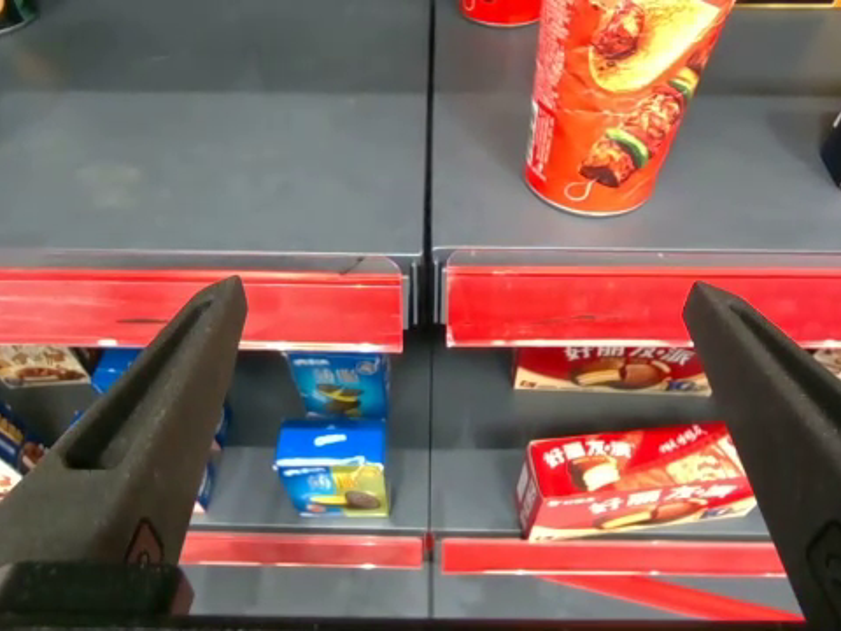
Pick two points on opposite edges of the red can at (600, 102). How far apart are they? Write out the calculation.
Actual size ≈ 6.6 cm
Edge pixels: (531, 96), (686, 110)
Size in pixels = sqrt((686 - 531)^2 + (110 - 96)^2) = 156 px
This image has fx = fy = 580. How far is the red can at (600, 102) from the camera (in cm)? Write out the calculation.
Distance from the camera = focal length * actual size / size in pixels = 580 * 6.6 / 156 = 24.5 cm
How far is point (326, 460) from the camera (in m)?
0.502
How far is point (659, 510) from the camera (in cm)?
53.5
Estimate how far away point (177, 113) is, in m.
0.346
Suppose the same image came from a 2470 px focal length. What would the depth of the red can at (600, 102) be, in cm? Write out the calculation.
Distance from the camera = focal length * actual size / size in pixels = 2470 * 6.6 / 156 = 104.5 cm
